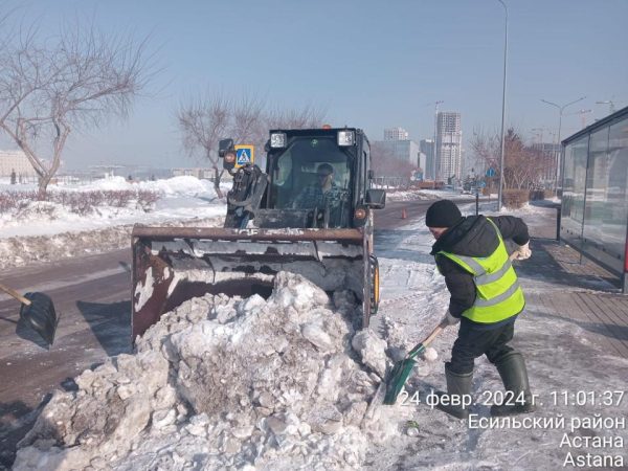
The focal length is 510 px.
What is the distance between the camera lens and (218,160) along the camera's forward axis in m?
28.2

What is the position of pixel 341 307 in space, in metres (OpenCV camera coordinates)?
(0.26, 0.68, 4.84)

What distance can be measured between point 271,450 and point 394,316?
369 cm

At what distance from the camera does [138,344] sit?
4516 millimetres

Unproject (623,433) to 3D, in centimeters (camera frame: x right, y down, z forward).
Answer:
(225, 144, 374)

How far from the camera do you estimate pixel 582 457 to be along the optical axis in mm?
3453

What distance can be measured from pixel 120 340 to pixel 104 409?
2116mm

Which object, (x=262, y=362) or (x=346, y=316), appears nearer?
(x=262, y=362)

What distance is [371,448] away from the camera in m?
3.52

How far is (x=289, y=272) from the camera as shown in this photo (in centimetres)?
501

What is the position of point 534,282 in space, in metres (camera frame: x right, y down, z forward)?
(3.98, 0.84, 9.27)

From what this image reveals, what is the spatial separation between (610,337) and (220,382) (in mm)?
4673

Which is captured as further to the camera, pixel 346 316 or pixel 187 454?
pixel 346 316

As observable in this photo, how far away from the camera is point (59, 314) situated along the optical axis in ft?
21.9

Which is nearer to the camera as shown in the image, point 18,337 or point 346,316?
point 346,316

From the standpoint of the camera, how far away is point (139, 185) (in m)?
30.9

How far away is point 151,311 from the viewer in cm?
508

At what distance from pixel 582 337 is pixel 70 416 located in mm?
5361

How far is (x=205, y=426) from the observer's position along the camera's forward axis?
11.9 ft

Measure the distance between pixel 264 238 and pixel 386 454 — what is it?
214 cm

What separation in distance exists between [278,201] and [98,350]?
8.96ft

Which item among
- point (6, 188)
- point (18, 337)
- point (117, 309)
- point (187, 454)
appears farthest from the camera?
point (6, 188)

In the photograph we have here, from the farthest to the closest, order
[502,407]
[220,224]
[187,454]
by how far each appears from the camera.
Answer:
[220,224]
[502,407]
[187,454]
